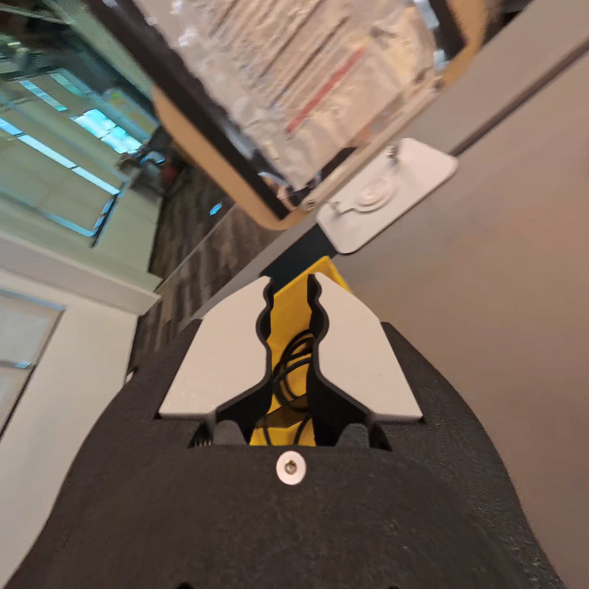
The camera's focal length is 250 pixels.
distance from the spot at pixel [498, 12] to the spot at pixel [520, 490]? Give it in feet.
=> 7.9 feet
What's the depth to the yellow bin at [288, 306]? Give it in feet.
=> 1.2 feet
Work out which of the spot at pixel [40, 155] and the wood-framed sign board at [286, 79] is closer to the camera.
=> the wood-framed sign board at [286, 79]
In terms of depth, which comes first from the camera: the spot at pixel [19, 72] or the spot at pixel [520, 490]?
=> the spot at pixel [520, 490]
